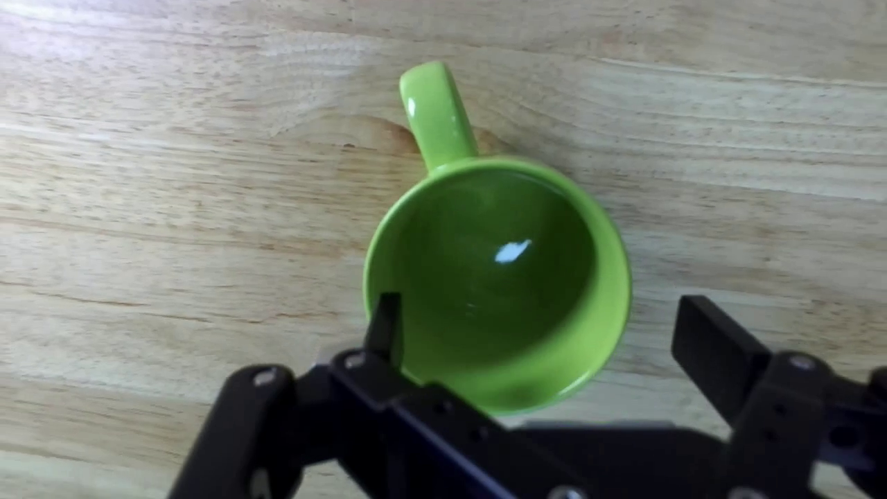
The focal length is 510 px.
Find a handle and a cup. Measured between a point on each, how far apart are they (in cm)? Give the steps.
Handle: pixel (429, 92), depth ≈ 17.5 cm
Cup: pixel (497, 250), depth ≈ 24.5 cm
Offset in the image plane ≈ 6.2 cm
Depth offset = 24.5 - 17.5 = 7.0 cm
Distance = sqrt(offset in the image plane^2 + depth offset^2) = sqrt(6.2^2 + 7.0^2) = 9.4 cm
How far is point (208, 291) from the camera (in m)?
0.27
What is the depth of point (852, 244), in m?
0.24
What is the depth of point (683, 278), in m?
0.25
